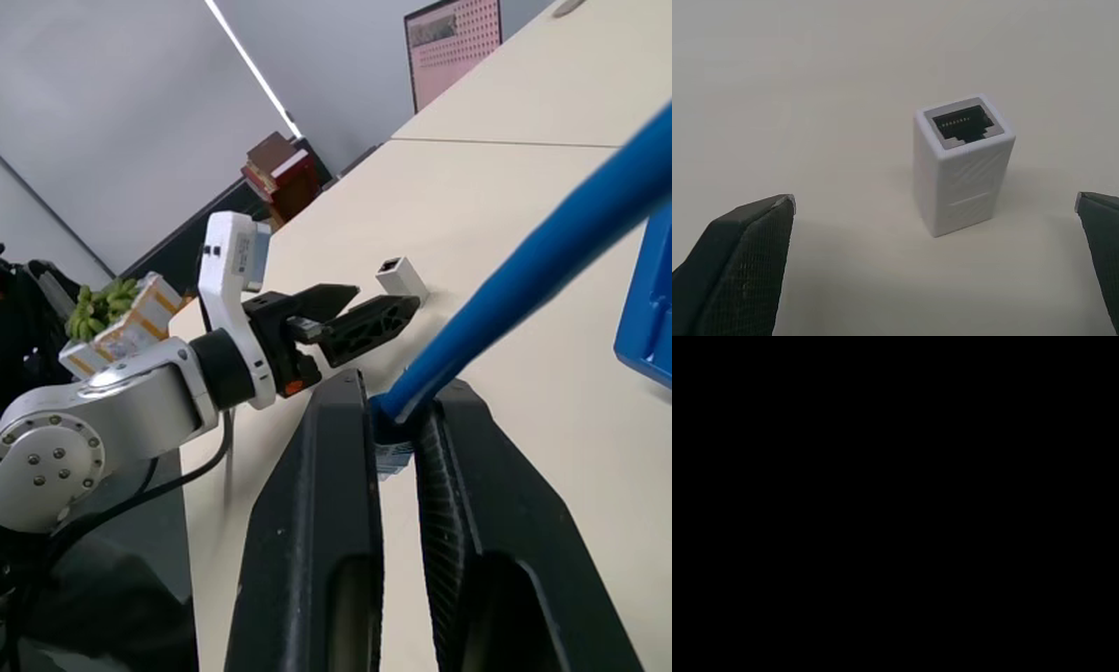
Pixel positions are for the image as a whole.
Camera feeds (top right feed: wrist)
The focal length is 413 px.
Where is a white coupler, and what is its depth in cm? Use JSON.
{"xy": [964, 164], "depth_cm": 9.7}
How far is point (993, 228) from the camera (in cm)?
11.7
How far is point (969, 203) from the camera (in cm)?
10.9
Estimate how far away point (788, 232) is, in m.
0.093
